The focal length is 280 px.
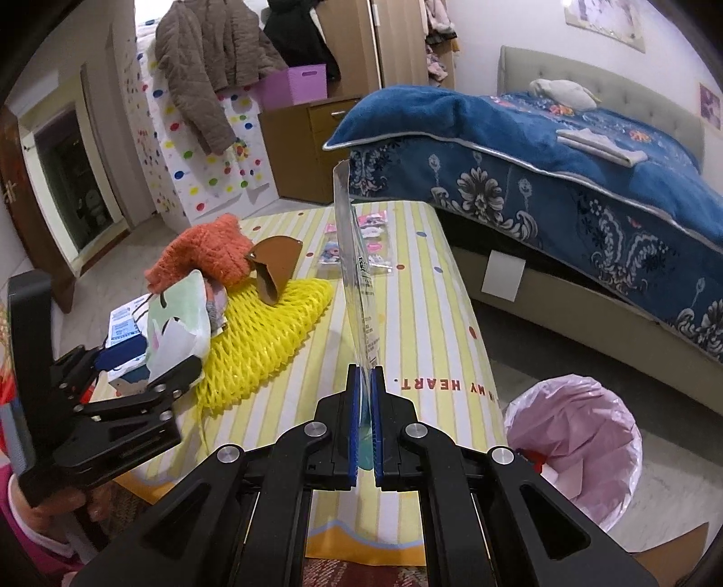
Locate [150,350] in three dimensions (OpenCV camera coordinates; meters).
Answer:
(-0.205, 0.041, 0.207)

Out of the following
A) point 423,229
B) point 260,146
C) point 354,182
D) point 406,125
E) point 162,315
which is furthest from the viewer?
point 260,146

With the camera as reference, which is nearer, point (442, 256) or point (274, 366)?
point (274, 366)

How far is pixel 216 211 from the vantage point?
136.6 centimetres

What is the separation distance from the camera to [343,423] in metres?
0.083

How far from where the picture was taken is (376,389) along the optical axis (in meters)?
0.101

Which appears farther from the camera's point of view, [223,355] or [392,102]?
[392,102]

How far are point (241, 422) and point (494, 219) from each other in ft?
1.701

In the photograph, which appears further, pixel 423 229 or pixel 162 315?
pixel 423 229

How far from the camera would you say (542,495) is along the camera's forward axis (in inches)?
1.83

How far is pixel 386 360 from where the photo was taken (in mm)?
232

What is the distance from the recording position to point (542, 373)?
62.4 cm

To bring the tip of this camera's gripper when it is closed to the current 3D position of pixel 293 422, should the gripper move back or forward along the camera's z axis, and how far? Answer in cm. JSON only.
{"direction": "forward", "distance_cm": 6.9}

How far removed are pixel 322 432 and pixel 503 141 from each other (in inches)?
19.06

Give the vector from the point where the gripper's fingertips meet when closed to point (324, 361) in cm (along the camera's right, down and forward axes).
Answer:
(-3.6, 1.0, 10.9)

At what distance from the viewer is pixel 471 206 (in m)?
0.496

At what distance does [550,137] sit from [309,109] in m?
1.173

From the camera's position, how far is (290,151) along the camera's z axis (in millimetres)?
1351

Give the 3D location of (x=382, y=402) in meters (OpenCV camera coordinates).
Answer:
(0.006, 0.033, 0.094)

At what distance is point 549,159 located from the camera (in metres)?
0.327

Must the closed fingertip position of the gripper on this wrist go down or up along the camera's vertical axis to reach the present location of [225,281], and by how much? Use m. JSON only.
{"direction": "up", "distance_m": 0.061}

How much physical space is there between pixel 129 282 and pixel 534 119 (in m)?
2.036

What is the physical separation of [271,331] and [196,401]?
10.2 cm

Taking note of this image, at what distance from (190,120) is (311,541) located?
1.538 meters

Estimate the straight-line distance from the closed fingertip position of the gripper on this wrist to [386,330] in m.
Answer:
0.130

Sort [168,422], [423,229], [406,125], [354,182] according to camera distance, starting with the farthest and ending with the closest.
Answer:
1. [354,182]
2. [406,125]
3. [423,229]
4. [168,422]

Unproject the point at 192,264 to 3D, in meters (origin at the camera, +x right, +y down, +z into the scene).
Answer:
(-0.164, -0.041, 0.228)
